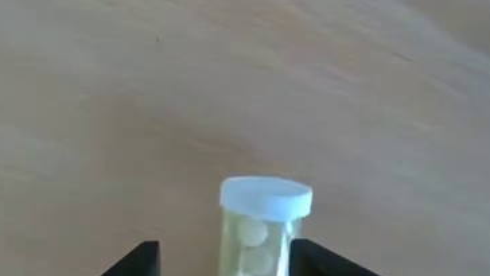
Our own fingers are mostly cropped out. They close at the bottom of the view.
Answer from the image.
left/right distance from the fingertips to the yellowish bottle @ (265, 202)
1.2 centimetres to the right.
